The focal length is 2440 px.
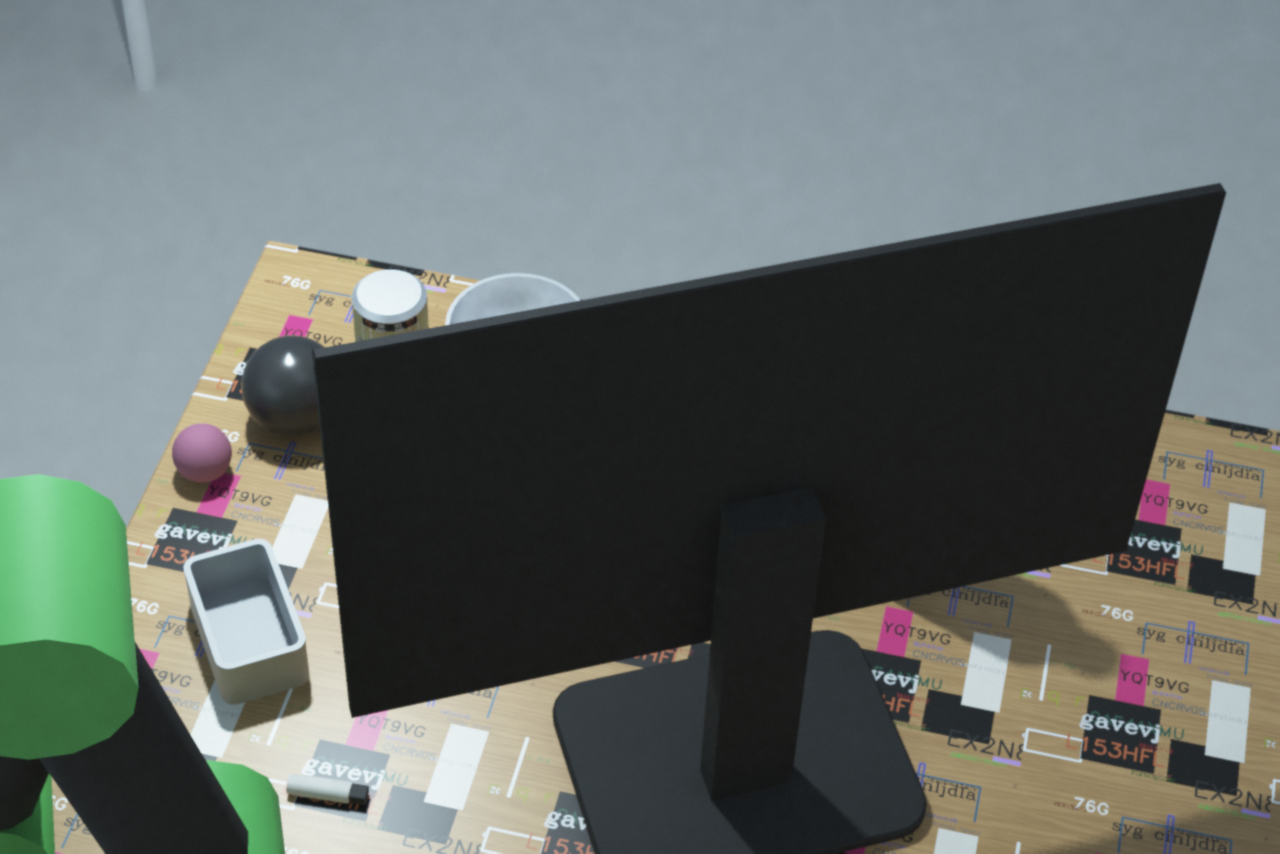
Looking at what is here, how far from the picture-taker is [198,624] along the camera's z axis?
1.670 meters

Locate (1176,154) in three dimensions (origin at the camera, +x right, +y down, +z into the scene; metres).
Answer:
(0.691, -0.351, 3.145)

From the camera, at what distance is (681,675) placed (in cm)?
165.7

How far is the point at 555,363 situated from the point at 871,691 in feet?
1.555

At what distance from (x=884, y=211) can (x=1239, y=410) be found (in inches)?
20.12

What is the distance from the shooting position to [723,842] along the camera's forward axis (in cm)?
157.0

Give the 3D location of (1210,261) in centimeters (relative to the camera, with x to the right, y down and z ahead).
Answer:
(70.4, -20.4, 301.3)

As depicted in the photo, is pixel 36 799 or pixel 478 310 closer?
pixel 36 799

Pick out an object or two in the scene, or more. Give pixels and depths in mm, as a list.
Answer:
- plug (327, 789): 1588 mm

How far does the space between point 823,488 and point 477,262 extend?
1599 mm

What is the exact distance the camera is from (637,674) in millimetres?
1657

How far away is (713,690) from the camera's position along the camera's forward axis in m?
1.521

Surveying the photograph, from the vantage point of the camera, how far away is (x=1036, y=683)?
1674 mm

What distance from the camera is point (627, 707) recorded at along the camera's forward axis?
1.639 m

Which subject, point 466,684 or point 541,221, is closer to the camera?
point 466,684

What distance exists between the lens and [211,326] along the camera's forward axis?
289.1 cm

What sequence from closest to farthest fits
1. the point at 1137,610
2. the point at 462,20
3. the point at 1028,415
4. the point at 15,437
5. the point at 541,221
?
the point at 1028,415, the point at 1137,610, the point at 15,437, the point at 541,221, the point at 462,20

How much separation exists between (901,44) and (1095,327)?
1949mm
